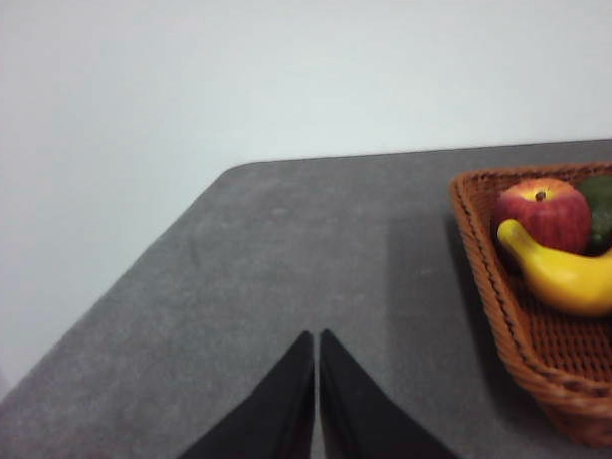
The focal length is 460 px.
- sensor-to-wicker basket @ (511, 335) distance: 9.1 in
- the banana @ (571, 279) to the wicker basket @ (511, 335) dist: 3.2 in
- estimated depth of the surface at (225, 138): 29.4 in
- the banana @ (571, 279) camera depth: 11.0 in
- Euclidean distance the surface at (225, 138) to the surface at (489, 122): 16.2 in
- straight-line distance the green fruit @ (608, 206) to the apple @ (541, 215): 3.0 in
